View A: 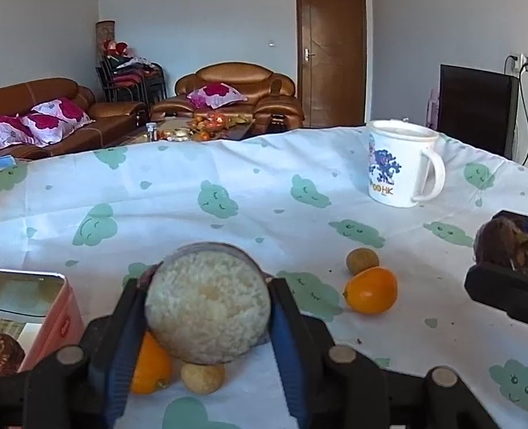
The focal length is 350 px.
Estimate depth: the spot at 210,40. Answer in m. 3.92
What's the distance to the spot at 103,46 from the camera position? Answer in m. 3.67
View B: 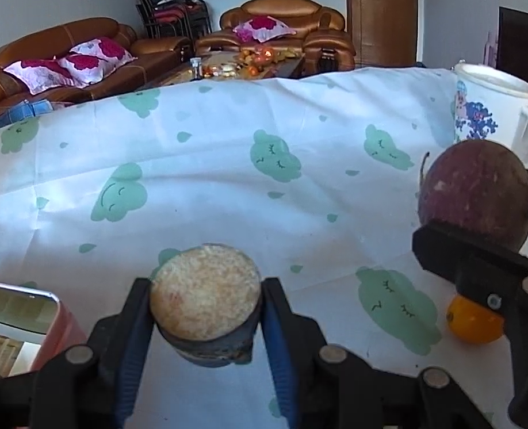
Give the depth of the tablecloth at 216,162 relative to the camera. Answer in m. 0.32
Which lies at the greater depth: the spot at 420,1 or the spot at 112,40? spot at 420,1
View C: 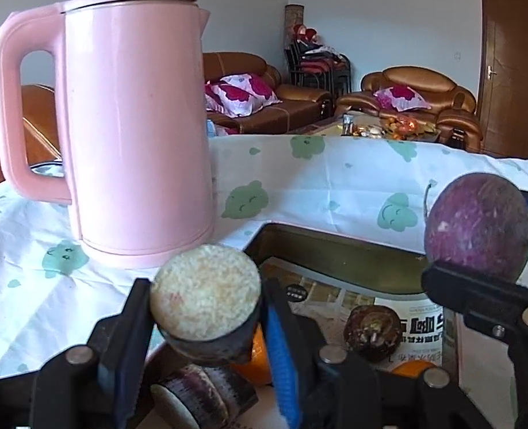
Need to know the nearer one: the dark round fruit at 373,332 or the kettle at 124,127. dark round fruit
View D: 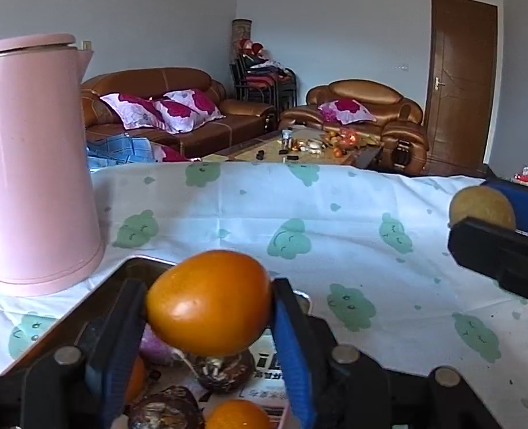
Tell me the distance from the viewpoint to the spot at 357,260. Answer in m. 0.38
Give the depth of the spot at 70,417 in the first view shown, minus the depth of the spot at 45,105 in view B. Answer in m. -1.17
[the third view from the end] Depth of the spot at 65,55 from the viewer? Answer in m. 2.28
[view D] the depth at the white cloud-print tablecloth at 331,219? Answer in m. 0.43
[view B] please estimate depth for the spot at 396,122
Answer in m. 0.36
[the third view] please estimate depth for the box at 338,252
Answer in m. 0.26
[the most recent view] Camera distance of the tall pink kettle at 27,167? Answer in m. 0.23
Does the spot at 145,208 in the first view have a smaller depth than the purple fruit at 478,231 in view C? No.
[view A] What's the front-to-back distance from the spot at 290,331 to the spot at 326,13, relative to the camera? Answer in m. 3.70
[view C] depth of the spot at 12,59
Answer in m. 0.19
